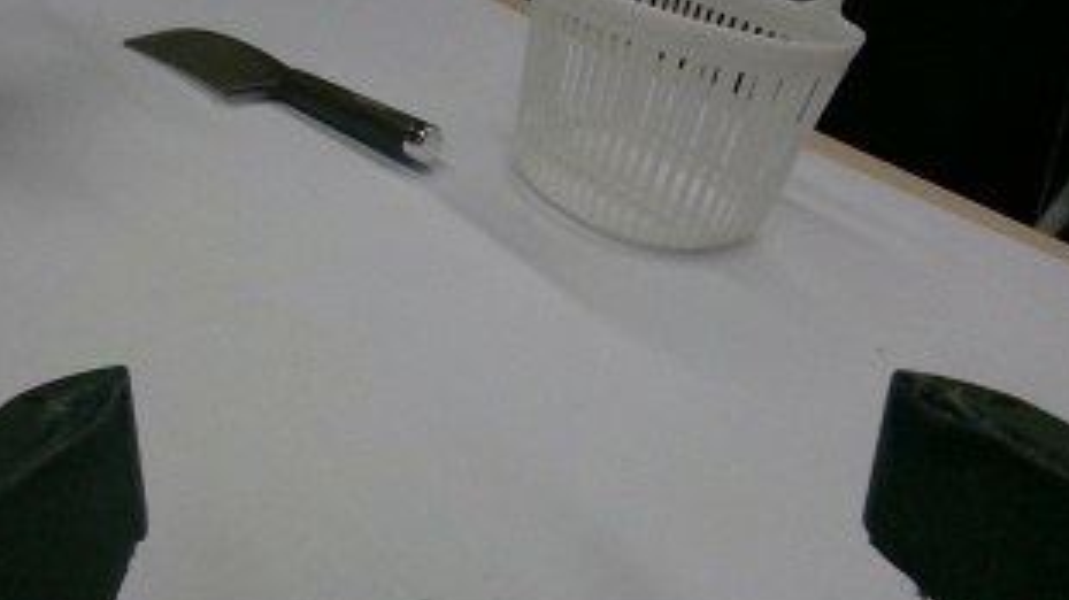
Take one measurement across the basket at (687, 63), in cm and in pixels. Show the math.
Real size ≈ 12.7 cm
Opposite edges: (522, 91), (832, 91)
Size in the image = 832 - 522 = 310 px
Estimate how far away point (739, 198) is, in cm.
31.4
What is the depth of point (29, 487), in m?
0.063
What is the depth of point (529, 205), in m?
0.346
